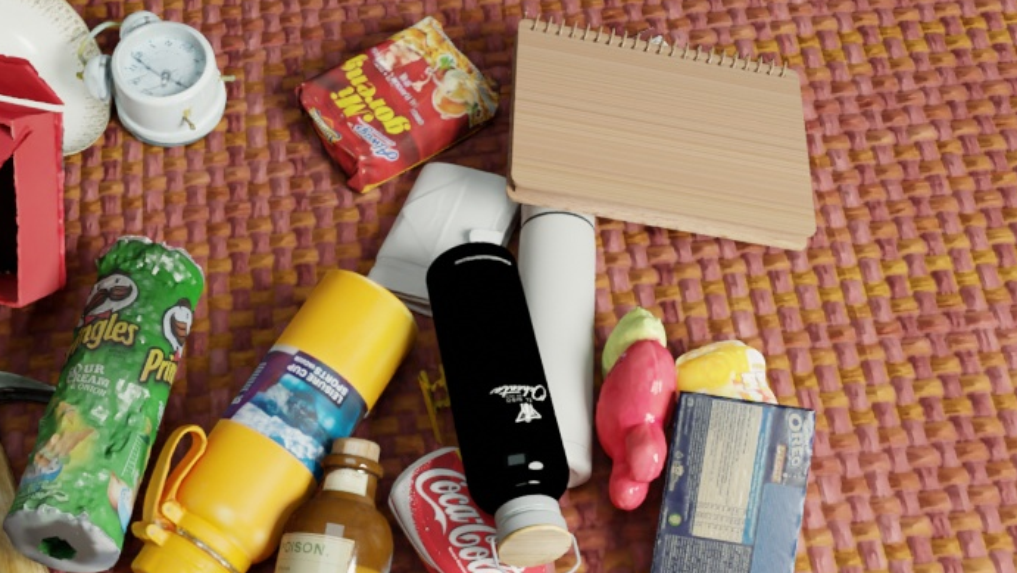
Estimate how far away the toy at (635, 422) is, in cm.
84.6
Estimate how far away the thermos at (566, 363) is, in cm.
89.9
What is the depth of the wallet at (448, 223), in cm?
94.6
